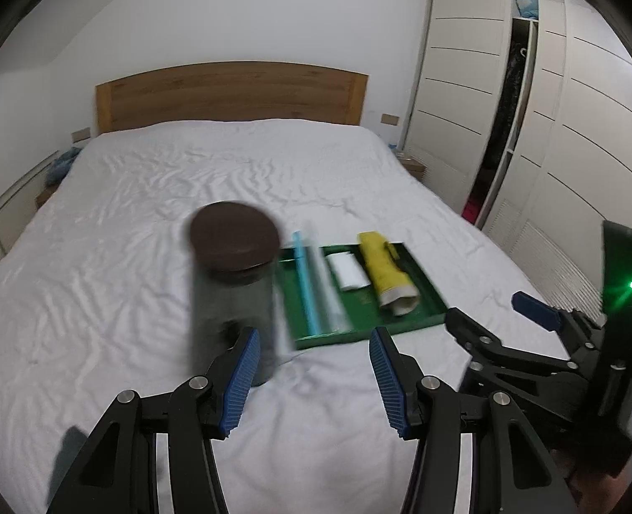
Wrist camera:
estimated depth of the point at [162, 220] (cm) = 51.4
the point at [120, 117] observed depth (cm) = 99.4
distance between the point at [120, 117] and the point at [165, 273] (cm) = 135.2
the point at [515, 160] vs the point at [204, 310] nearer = point at [204, 310]
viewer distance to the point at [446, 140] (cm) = 143.7
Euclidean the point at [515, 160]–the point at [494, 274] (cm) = 100.8
